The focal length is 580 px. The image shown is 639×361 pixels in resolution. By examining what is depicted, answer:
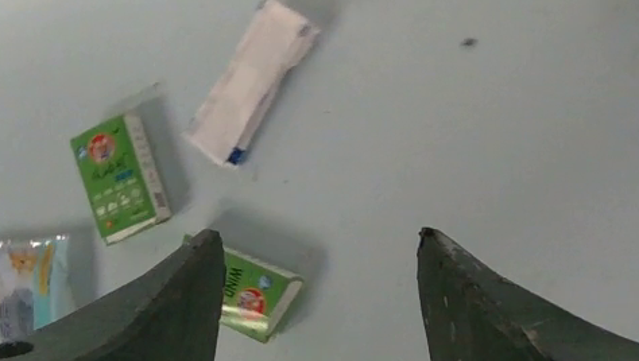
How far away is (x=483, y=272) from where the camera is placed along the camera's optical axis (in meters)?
0.112

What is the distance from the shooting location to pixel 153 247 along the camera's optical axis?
310mm

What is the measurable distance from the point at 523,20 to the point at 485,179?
0.076 metres

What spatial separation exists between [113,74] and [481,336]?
0.284 metres

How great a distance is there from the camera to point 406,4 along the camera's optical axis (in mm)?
282

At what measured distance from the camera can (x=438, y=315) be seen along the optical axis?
0.398 ft

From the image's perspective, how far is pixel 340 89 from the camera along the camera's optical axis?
288 mm

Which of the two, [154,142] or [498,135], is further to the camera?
[154,142]

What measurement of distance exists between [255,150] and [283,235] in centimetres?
4.6

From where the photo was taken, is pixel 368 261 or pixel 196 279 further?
pixel 368 261

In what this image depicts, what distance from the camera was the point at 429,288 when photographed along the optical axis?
0.133 meters

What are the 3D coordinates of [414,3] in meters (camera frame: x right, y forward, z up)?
(0.046, 0.281, 0.086)

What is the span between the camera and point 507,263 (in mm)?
262

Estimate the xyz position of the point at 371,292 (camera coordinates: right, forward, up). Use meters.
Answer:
(0.025, 0.278, -0.054)

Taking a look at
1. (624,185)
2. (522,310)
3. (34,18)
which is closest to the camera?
(522,310)

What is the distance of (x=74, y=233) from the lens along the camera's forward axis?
1.062 feet

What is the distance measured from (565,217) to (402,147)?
0.080 meters

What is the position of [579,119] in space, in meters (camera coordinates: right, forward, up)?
(0.116, 0.258, 0.027)

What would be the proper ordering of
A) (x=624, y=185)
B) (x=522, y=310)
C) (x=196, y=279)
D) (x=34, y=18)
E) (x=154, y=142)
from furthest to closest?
(x=34, y=18)
(x=154, y=142)
(x=624, y=185)
(x=196, y=279)
(x=522, y=310)

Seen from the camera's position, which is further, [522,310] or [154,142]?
[154,142]

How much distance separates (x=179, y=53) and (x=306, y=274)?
0.137 m

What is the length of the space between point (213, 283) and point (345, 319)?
0.524 ft

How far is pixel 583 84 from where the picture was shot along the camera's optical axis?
10.16 inches
